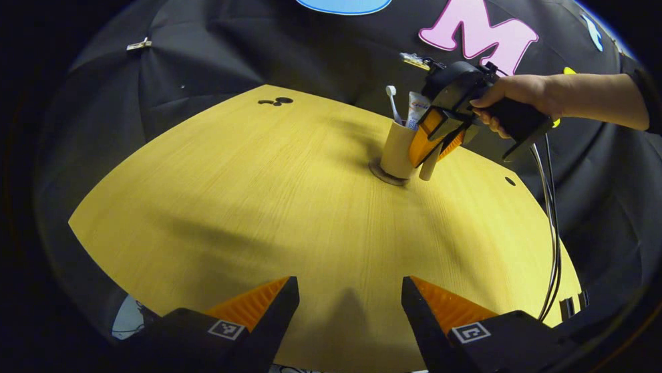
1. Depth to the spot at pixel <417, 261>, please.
25cm
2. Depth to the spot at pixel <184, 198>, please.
23cm
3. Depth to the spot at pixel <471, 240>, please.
30cm
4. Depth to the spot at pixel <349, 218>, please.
29cm
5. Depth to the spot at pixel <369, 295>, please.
20cm
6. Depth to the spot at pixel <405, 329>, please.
17cm
